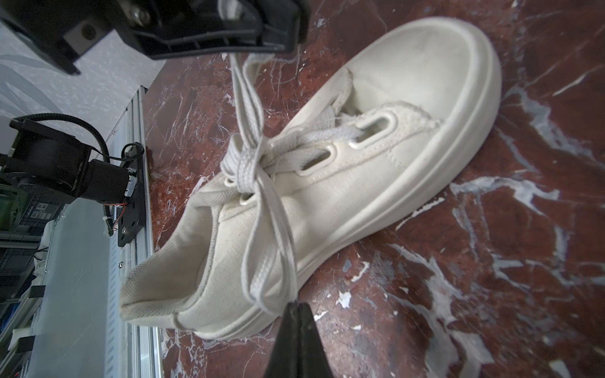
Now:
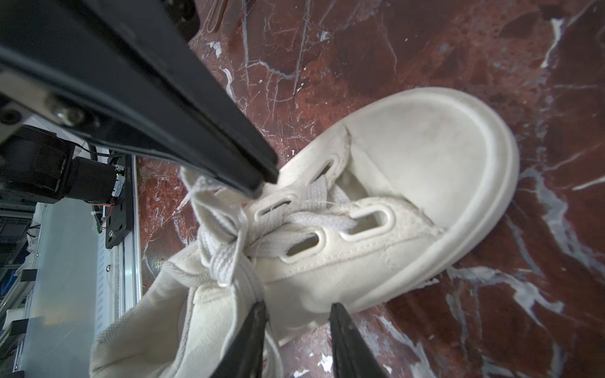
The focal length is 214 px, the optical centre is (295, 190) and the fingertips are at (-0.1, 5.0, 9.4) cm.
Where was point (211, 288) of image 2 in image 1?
[234, 207]
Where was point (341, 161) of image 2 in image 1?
[345, 92]
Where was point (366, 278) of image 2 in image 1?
[376, 179]
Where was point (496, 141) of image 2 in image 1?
[476, 41]
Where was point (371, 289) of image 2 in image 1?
[382, 191]
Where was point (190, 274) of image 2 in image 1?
[215, 191]
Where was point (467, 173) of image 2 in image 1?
[455, 69]
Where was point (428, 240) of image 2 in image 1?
[428, 134]
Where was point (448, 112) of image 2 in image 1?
[433, 28]
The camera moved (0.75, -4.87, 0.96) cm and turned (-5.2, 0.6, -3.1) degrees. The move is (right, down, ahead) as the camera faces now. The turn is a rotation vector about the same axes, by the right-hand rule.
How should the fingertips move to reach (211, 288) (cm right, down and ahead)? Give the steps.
Match in image 1: (234, 207)
Lens distortion: small
Corrected for the turn = (234, 207) rotated by (5.2, -0.6, 3.1) degrees = (231, 184)
Shift in y = 184 - 288 = -104 px
Pixels from centre = 184 - 190 = -6 px
Depth = (focal length * move down - pixels from centre * move ahead) / shift = (214 * (-4.87) - (-6) * 0.96) / (-104) = (-1042.18 - (-5.76)) / (-104) = -1036.42 / (-104) = 10.0 cm
Right of the camera ~ -3.9 cm
Down from the camera ~ 4.2 cm
From the fingertips = (right, down, depth) - fingertips = (-3.9, 4.2, 10.0) - (-0.1, 5.0, 9.4) = (-3.8, -0.8, 0.6) cm
Between the fingers? maybe
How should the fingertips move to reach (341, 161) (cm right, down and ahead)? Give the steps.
Match in image 1: (345, 92)
Lens distortion: small
Corrected for the turn = (345, 92) rotated by (5.2, -0.6, 3.1) degrees = (351, 71)
Shift in y = 71 - 161 = -90 px
Pixels from centre = 71 - 190 = -119 px
Depth = (focal length * move down - pixels from centre * move ahead) / shift = (214 * (-4.87) - (-119) * 0.96) / (-90) = (-1042.18 - (-114.24)) / (-90) = -927.94 / (-90) = 10.3 cm
Right of the camera = (x - centre x) * depth / focal length = (341 - 295) * 10.3 / 214 = 2.2 cm
Down from the camera = (y - centre y) * depth / focal length = (161 - 190) * 10.3 / 214 = -1.4 cm
From the fingertips = (right, down, depth) - fingertips = (2.2, -1.4, 10.3) - (-0.1, 5.0, 9.4) = (2.3, -6.4, 0.9) cm
Between the fingers? no
